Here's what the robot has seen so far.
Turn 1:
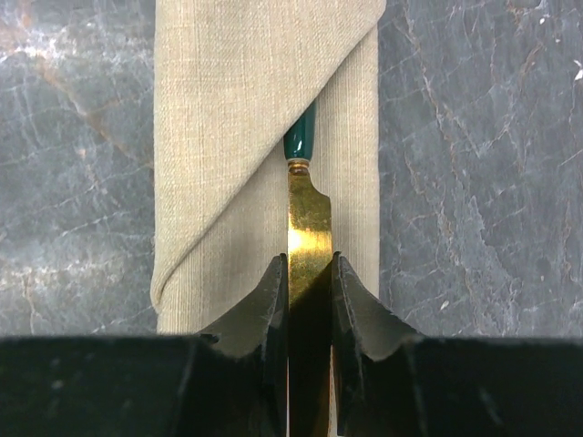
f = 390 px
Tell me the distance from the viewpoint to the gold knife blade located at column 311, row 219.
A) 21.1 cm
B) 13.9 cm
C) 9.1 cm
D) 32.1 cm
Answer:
B) 13.9 cm
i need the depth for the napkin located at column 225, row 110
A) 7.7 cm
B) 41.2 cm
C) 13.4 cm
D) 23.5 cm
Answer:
C) 13.4 cm
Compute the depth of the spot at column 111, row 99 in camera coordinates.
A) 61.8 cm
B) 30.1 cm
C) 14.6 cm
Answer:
C) 14.6 cm
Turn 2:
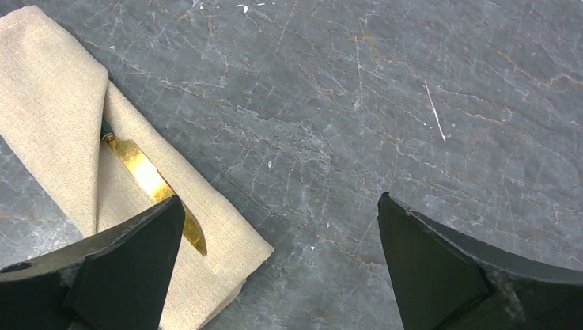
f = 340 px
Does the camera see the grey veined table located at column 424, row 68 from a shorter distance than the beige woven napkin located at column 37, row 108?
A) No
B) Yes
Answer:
A) No
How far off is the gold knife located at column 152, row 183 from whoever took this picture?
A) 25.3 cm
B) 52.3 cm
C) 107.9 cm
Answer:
A) 25.3 cm
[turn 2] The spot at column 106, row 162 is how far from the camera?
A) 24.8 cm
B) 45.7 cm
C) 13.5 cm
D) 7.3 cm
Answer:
A) 24.8 cm
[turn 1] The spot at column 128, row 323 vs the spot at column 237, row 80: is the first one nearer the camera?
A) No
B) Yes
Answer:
A) No
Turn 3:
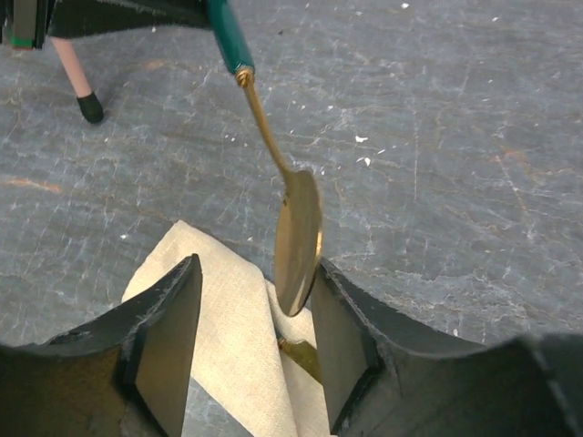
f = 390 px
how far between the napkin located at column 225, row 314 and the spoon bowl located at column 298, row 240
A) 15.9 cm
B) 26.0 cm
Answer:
A) 15.9 cm
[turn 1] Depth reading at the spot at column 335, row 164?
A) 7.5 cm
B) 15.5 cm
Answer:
B) 15.5 cm
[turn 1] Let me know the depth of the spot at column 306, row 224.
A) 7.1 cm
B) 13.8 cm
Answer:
B) 13.8 cm
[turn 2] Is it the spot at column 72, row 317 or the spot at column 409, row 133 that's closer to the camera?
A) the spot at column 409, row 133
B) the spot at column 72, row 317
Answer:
B) the spot at column 72, row 317
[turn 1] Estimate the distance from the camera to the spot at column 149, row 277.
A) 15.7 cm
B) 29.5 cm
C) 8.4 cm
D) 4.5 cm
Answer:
A) 15.7 cm
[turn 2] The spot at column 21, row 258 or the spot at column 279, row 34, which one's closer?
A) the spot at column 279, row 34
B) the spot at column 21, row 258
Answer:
B) the spot at column 21, row 258
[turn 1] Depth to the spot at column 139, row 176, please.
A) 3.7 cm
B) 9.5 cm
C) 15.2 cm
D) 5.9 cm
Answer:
C) 15.2 cm
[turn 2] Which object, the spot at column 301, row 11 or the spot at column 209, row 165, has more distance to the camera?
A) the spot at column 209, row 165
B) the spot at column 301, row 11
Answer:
B) the spot at column 301, row 11
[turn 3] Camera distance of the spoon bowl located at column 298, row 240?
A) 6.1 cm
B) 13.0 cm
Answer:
B) 13.0 cm
